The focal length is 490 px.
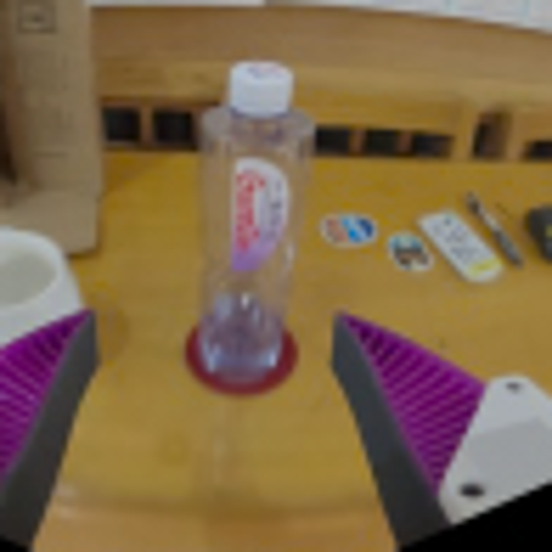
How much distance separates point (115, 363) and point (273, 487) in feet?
0.52

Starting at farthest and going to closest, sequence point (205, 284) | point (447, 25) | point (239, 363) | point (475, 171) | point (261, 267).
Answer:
1. point (475, 171)
2. point (447, 25)
3. point (239, 363)
4. point (205, 284)
5. point (261, 267)

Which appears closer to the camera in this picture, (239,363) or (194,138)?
(239,363)

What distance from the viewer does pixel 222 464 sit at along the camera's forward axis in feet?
1.07

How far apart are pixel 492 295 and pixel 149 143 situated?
497mm

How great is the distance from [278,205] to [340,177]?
36.3 centimetres

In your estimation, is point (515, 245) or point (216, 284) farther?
point (515, 245)

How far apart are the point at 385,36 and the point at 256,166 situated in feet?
1.48

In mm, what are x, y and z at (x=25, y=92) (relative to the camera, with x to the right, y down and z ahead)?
(-261, -180, 439)

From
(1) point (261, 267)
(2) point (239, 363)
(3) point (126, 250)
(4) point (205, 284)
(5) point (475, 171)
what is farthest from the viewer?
(5) point (475, 171)

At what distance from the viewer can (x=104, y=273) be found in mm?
449

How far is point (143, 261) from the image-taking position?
1.536ft

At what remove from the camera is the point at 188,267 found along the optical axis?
46.7 centimetres

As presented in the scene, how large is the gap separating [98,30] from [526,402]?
62.5 cm

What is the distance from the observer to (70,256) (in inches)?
18.11

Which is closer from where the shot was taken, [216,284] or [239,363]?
[216,284]

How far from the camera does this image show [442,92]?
62.6 cm

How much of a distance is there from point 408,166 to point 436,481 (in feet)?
1.96

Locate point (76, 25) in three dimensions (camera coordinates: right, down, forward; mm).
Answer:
(-189, -230, 393)

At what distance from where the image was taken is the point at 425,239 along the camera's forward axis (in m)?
0.53

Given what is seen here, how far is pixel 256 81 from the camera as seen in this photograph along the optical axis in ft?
0.75

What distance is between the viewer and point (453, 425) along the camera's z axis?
10.4 centimetres

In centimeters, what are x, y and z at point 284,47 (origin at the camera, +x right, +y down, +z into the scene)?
(1.5, -29.0, 58.5)
